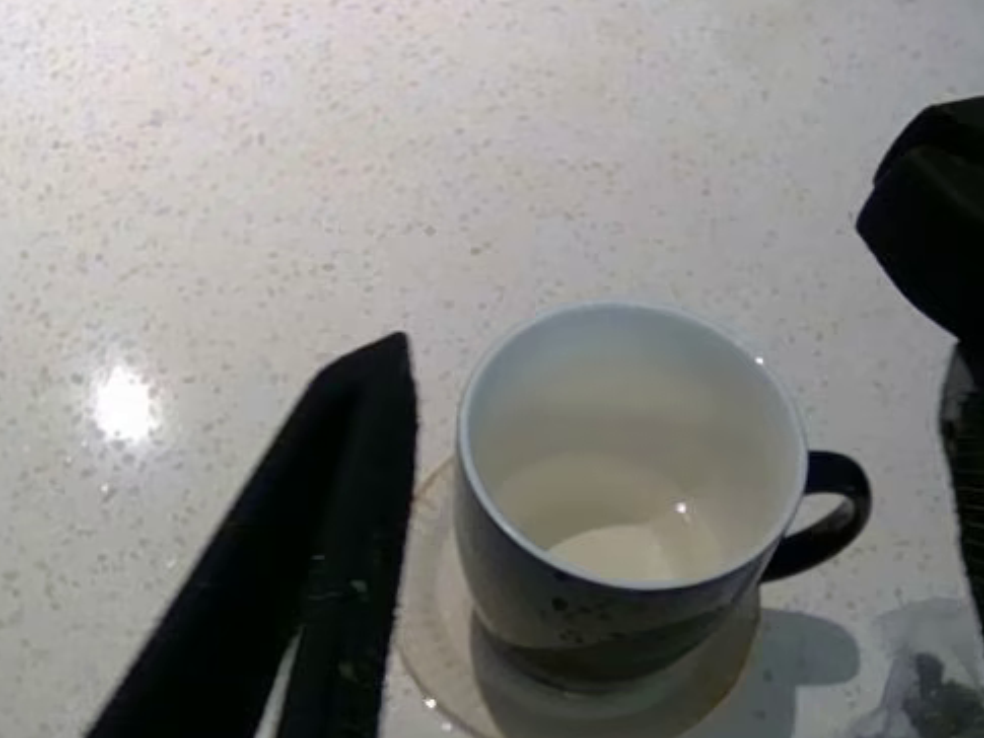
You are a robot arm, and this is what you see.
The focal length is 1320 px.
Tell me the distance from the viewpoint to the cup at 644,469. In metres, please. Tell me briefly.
From the lens, the cup at 644,469 is about 0.366 metres away.
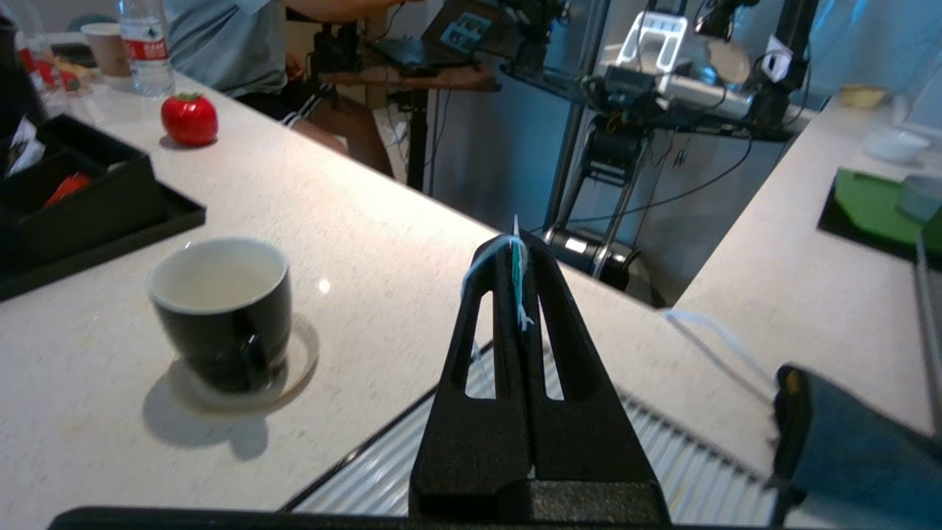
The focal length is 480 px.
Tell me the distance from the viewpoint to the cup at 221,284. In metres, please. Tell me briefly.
From the lens, the cup at 221,284 is about 0.353 metres away.
